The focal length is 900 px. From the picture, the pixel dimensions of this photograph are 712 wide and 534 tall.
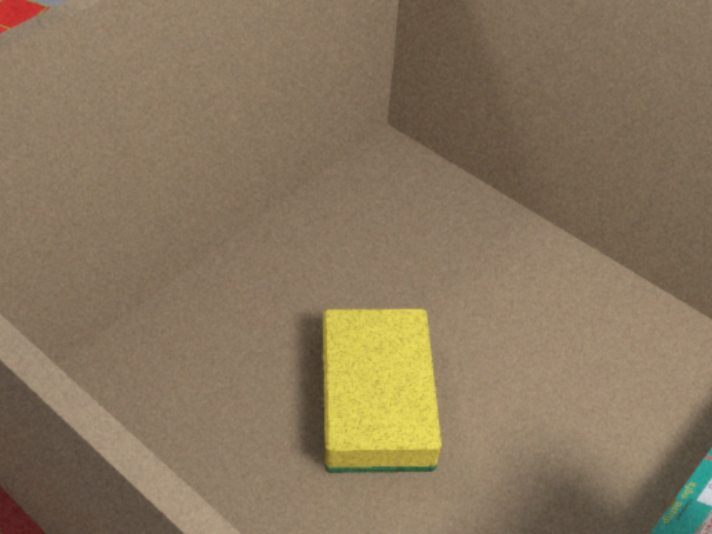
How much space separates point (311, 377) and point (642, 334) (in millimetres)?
220

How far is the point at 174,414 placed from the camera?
0.532 meters

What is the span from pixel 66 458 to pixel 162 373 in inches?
9.32

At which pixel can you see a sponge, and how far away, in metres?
(378,392), 0.514 metres

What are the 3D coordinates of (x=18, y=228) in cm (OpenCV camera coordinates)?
(-17.5, -2.0, 46.6)

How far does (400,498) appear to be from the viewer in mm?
503

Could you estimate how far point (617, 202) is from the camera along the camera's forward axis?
598 millimetres

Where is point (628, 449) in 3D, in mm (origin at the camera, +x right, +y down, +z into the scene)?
(162, 109, 531)

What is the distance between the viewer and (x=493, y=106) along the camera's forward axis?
627 mm

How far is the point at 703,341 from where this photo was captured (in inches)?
23.09

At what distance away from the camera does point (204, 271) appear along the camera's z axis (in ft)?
1.991

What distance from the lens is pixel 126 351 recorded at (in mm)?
561

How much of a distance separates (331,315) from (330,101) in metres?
0.168

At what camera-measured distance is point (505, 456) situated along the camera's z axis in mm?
524
